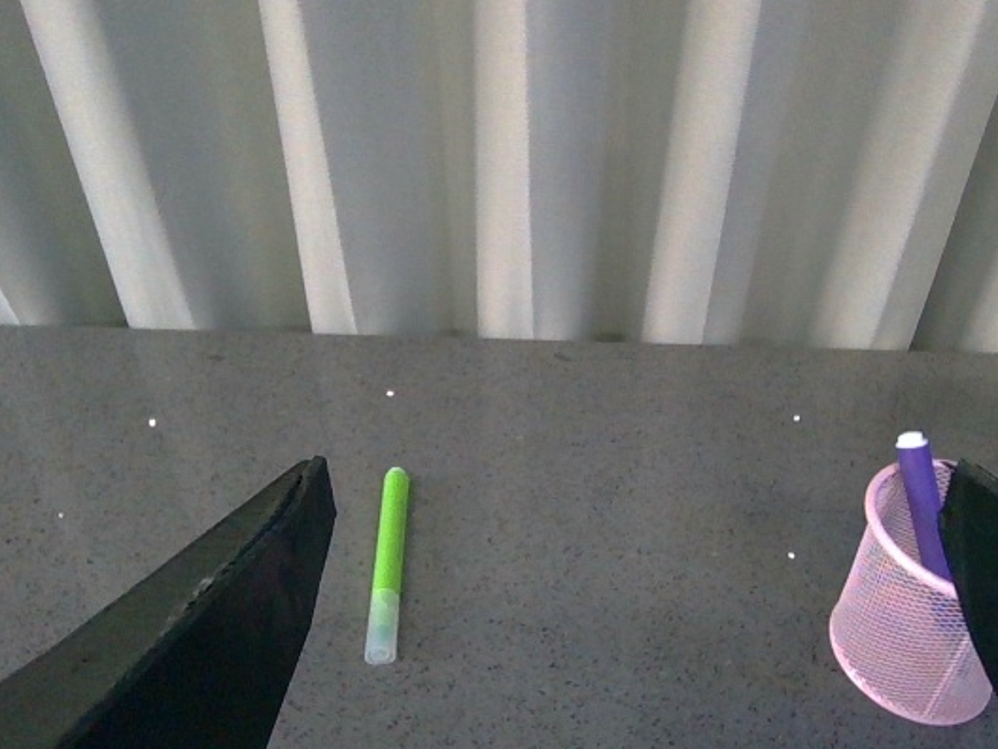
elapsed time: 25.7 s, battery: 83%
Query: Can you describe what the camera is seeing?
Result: A green marker-like stick with a pale, translucent end lies on a dark gray speckled surface, and a pink mesh holder with a purple marker-like stick in it stands on the right. Pale pleated curtain-like material hangs behind the surface. Dark gripper fingers reach in from the left and right edges.
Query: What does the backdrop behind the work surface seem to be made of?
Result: Pleated fabric, like a curtain
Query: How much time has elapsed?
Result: The elapsed time is 25.7 s.
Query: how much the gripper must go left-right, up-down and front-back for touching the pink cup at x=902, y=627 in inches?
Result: 6.0 inches to the right, then 8.9 inches down, then 6.2 inches forward
